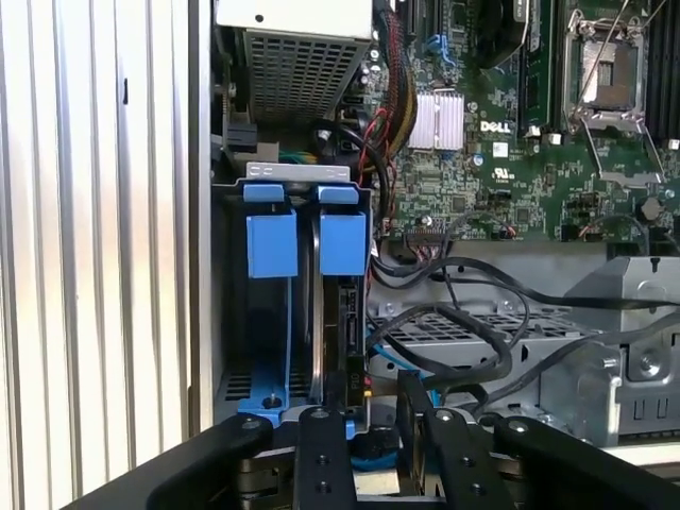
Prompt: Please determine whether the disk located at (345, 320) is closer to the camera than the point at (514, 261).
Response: Yes.

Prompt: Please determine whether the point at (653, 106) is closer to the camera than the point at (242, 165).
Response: No.

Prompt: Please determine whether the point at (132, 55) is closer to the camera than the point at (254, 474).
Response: No.

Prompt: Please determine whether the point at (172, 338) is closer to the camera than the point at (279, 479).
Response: No.

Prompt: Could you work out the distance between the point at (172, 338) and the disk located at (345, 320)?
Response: 0.192m.

